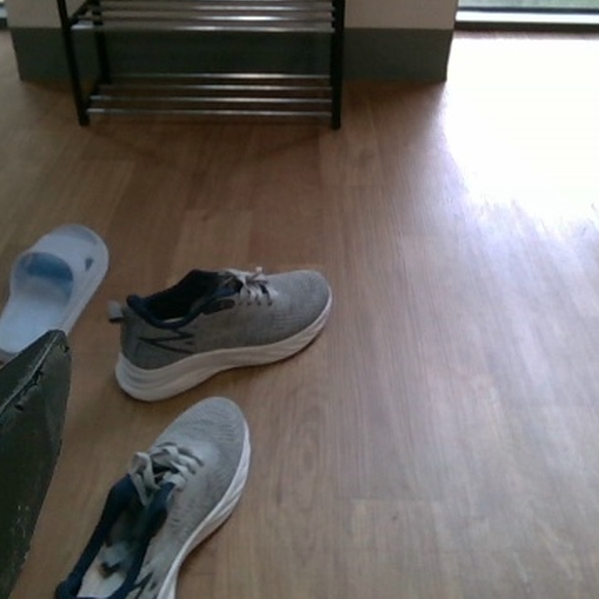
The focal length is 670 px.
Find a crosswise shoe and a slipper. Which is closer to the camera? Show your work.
Crosswise shoe: at (216, 322), depth ≈ 68.9 cm
Slipper: at (60, 272), depth ≈ 79.8 cm
Compare the depths: 68.9 < 79.8
Closer to the camera: crosswise shoe
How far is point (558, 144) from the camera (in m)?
1.162
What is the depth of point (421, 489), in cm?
61.6
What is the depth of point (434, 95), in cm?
133.0
